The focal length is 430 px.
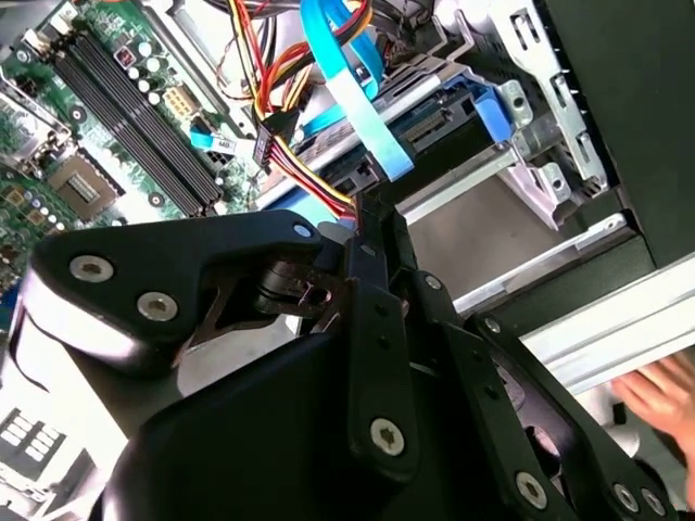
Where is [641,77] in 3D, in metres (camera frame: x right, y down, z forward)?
(0.094, -0.058, 0.135)

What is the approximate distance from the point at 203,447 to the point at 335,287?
60 mm

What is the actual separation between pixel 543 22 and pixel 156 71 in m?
0.244

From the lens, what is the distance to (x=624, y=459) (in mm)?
90

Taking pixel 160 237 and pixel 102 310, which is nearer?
pixel 102 310

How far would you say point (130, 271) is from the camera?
0.074 m

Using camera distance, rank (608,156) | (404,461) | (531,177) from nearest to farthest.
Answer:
(404,461) < (608,156) < (531,177)

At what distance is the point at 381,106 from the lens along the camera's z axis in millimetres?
177

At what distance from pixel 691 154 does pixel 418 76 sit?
11.1 centimetres

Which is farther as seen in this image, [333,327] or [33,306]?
[333,327]

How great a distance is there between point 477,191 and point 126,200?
0.859 feet

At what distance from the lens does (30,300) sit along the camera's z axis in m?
0.066

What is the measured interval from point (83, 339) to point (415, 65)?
0.220m

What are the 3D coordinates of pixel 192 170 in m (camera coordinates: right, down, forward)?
(-0.111, -0.063, 0.309)

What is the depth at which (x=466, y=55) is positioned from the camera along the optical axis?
0.188 metres

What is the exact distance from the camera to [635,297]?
38.1 cm

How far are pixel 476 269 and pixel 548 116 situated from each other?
0.308ft

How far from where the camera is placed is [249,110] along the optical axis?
30.3 centimetres

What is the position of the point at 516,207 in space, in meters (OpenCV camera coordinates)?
(0.098, -0.029, 0.247)

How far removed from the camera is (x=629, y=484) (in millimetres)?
84

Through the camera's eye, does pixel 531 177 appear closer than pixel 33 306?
No

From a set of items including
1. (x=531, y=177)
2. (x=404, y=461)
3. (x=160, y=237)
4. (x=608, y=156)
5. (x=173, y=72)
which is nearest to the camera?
(x=404, y=461)

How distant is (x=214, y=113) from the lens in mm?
298
